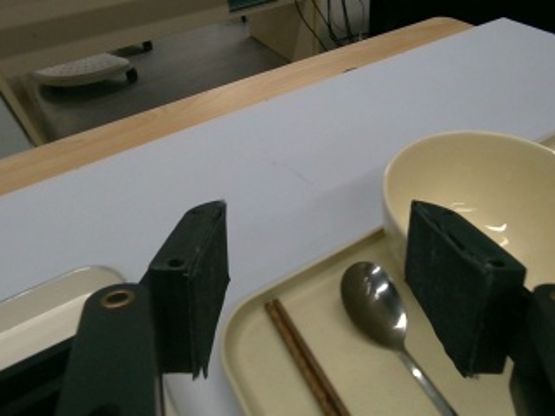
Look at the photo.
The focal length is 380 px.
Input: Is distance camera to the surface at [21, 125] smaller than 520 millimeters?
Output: Nope.
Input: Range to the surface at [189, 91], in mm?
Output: The camera is 1629 millimeters from the surface at [189, 91].
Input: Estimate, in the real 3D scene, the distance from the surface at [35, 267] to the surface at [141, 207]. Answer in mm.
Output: The distance is about 84 millimeters.
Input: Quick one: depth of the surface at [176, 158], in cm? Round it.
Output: Its depth is about 34 centimeters.
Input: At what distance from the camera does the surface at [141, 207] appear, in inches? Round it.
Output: 12 inches or so.
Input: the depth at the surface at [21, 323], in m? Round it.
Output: Close to 0.23 meters.
